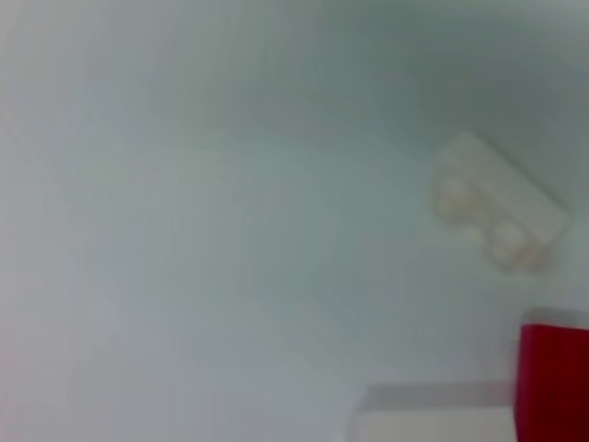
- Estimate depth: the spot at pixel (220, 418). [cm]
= 19.9
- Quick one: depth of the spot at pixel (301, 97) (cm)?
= 23.2
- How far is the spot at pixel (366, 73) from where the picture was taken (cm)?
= 23.7
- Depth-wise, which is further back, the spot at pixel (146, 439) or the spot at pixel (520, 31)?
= spot at pixel (520, 31)
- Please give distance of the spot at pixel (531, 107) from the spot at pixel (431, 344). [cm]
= 6.8
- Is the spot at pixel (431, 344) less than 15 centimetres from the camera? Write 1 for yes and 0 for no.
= 0
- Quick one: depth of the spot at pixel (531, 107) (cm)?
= 23.8
